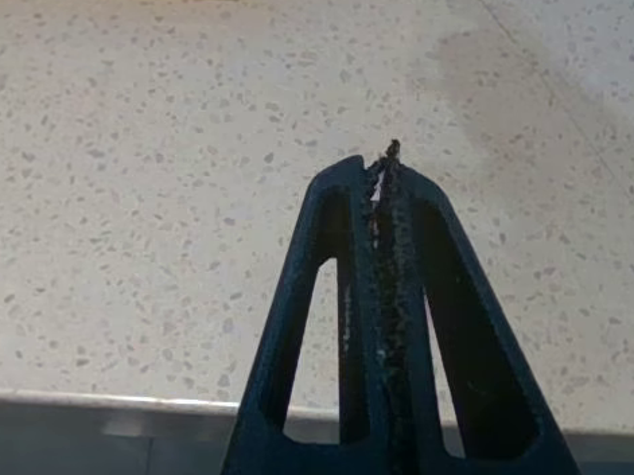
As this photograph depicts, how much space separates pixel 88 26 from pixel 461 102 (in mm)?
155

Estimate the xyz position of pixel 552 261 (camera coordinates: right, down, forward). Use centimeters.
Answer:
(8.4, 0.8, 31.4)

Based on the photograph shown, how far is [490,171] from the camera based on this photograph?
330mm

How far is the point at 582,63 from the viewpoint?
1.170 ft

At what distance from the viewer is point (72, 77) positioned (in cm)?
33.8

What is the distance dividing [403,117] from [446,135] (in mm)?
18

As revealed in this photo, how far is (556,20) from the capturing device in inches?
14.44

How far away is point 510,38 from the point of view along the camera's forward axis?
361 millimetres

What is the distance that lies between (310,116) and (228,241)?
6.3 centimetres

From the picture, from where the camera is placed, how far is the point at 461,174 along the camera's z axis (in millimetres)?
329

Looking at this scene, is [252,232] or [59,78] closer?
[252,232]

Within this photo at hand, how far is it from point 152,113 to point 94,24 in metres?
0.05

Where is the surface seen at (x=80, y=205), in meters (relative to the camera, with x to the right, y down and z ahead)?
(-0.087, -0.012, 0.312)

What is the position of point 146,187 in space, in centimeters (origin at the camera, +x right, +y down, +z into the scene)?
(-6.4, -1.9, 31.7)

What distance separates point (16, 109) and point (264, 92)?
0.317ft

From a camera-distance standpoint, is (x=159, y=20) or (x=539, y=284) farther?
(x=159, y=20)

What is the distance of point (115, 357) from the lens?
0.29m

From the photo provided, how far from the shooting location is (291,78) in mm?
344

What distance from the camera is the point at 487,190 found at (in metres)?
0.33

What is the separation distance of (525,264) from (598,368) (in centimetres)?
4.4
